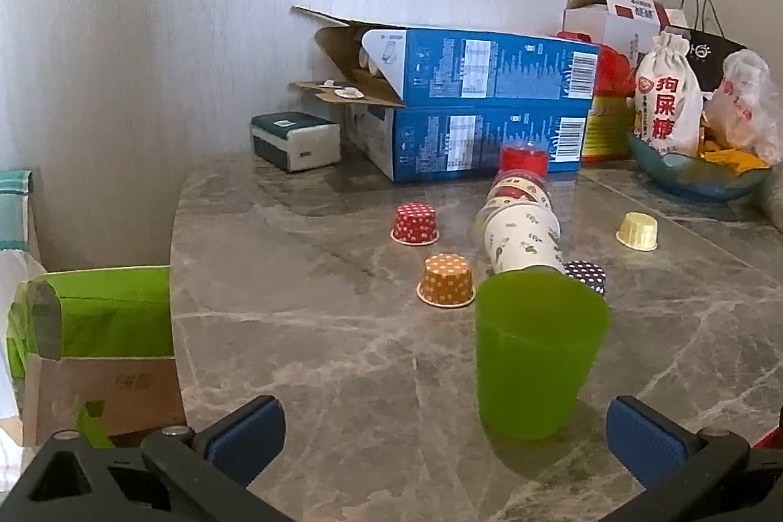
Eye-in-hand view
1. Moving the green cup @ (543, 326) the greatest distance sideways to touch a side border, which border, left or right, would it touch?
left
2. Pushing the bowl @ (699, 181) leftward: does that bring it nearer the image centre?
yes
